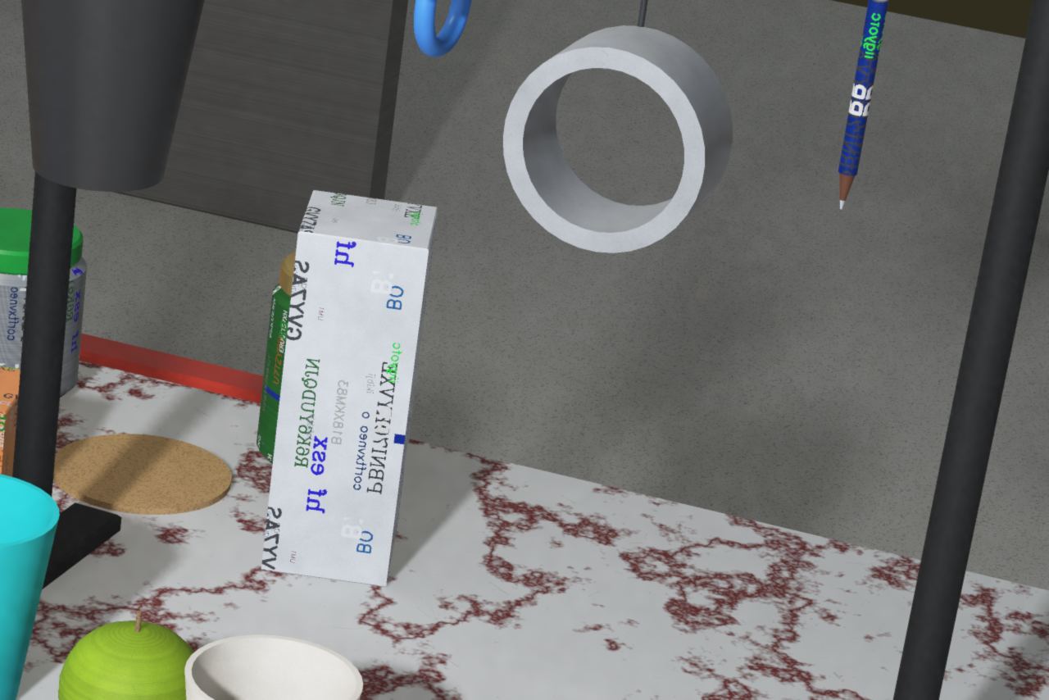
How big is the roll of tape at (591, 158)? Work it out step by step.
Physical span ≈ 10.5 cm
Edge pixels: (528, 210), (708, 66)
Span in the image = √((708 - 528)² + (210 - 66)²) = 231 px
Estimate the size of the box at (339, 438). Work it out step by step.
Physical span ≈ 20.8 cm
Edge pixels: (322, 577), (370, 199)
Span in the image = √((370 - 322)² + (577 - 199)²) = 381 px
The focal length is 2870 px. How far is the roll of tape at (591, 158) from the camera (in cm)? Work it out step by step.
Depth = focal length · physical span / span in the image = 2870 · 10.5 / 231 = 130.5 cm
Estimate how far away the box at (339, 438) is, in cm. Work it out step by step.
Depth = focal length · physical span / span in the image = 2870 · 20.8 / 381 = 156.7 cm
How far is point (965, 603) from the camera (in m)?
1.652
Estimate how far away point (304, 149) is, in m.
4.004
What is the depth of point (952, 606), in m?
1.339
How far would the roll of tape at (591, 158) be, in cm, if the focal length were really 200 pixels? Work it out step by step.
Depth = focal length · physical span / span in the image = 200 · 10.5 / 231 = 9.1 cm
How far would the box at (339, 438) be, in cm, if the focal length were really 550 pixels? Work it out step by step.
Depth = focal length · physical span / span in the image = 550 · 20.8 / 381 = 30.0 cm
